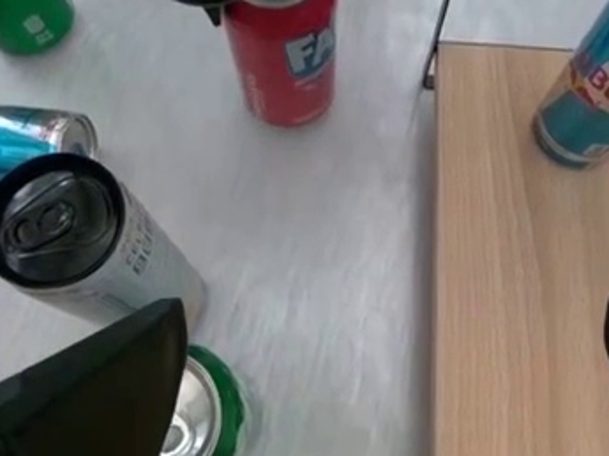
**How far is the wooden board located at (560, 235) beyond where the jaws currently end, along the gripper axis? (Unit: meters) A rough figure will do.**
0.22 meters

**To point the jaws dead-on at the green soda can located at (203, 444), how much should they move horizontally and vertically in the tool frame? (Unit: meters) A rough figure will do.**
left 0.06 meters, down 0.10 meters

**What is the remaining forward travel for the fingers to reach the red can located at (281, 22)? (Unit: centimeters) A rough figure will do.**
22 centimeters

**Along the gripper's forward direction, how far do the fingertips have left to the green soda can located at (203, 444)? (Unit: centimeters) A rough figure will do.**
8 centimeters

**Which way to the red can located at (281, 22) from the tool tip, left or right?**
left

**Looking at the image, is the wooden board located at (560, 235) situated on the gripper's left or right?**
right

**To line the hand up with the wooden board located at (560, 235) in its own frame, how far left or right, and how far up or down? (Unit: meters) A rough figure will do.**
right 0.12 meters, down 0.06 meters

